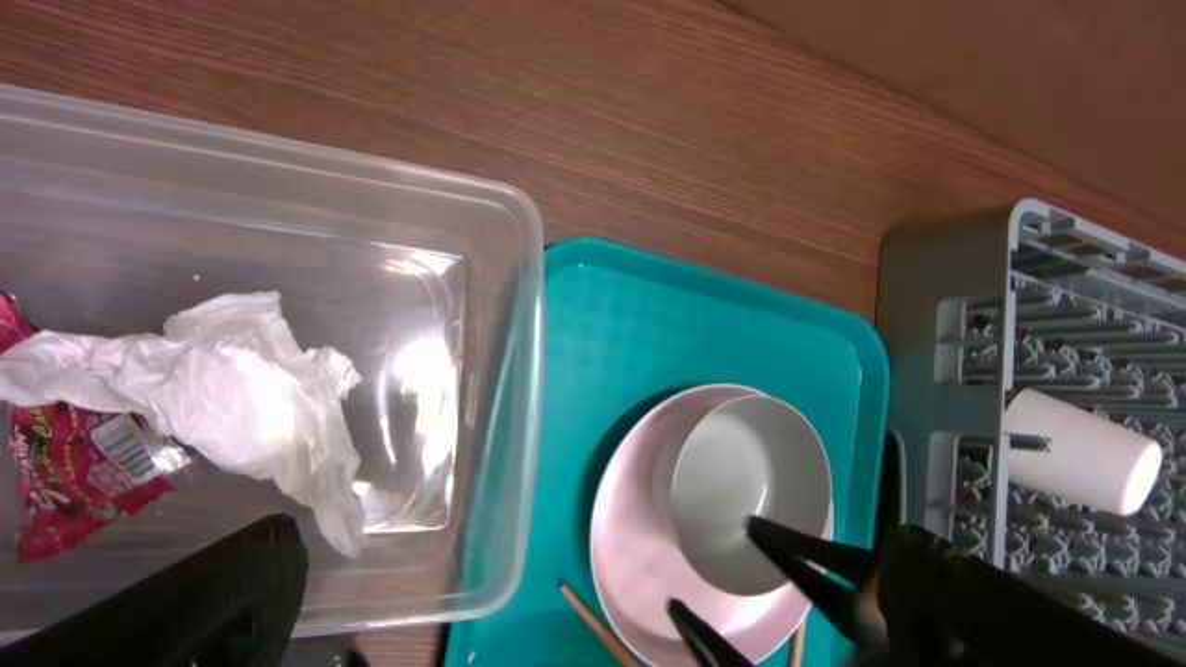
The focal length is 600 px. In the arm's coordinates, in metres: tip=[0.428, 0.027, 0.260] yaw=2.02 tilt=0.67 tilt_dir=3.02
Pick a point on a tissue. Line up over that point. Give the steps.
Tissue: pixel (225, 386)
Going straight down, the gripper lands at: (403, 435)
Offset right in the image ~ -0.082 m
Offset up in the image ~ 0.025 m
Image right, in the arm's axes = (cos(yaw), sin(yaw)) = (cos(2.02), sin(2.02)) = (-0.434, 0.901)
Image up, in the arm's axes = (-sin(yaw), cos(yaw)) = (-0.901, -0.434)
Move = offset right * image right + offset up * image up = -0.082 * (-0.434, 0.901) + 0.025 * (-0.901, -0.434) = (0.013, -0.085) m
New position = tip + move = (0.428, 0.027) + (0.013, -0.085) = (0.441, -0.058) m
Distance to move = sqrt(0.013**2 + (-0.085)**2) = 0.086 m
Lined up already (within 0.02 m)? 0.086 >= 0.02, so no
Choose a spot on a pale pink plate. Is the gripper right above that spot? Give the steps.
Pale pink plate: pixel (643, 573)
Going straight down, the gripper lands at: (403, 435)
Offset right in the image ~ 0.150 m
Offset up in the image ~ -0.090 m
Image right, in the arm's axes = (cos(yaw), sin(yaw)) = (cos(2.02), sin(2.02)) = (-0.434, 0.901)
Image up, in the arm's axes = (-sin(yaw), cos(yaw)) = (-0.901, -0.434)
Move = offset right * image right + offset up * image up = 0.150 * (-0.434, 0.901) + (-0.090) * (-0.901, -0.434) = (0.016, 0.174) m
New position = tip + move = (0.428, 0.027) + (0.016, 0.174) = (0.444, 0.201) m
Distance to move = sqrt(0.016**2 + 0.174**2) = 0.175 m
Lined up (within 0.02 m)? 0.175 >= 0.02, so no
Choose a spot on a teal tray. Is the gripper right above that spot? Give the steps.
Teal tray: pixel (660, 327)
Going straight down, the gripper lands at: (403, 435)
Offset right in the image ~ 0.164 m
Offset up in the image ~ 0.070 m
Image right, in the arm's axes = (cos(yaw), sin(yaw)) = (cos(2.02), sin(2.02)) = (-0.434, 0.901)
Image up, in the arm's axes = (-sin(yaw), cos(yaw)) = (-0.901, -0.434)
Move = offset right * image right + offset up * image up = 0.164 * (-0.434, 0.901) + 0.070 * (-0.901, -0.434) = (-0.134, 0.117) m
New position = tip + move = (0.428, 0.027) + (-0.134, 0.117) = (0.294, 0.144) m
Distance to move = sqrt((-0.134)**2 + 0.117**2) = 0.178 m
Lined up (within 0.02 m)? 0.178 >= 0.02, so no
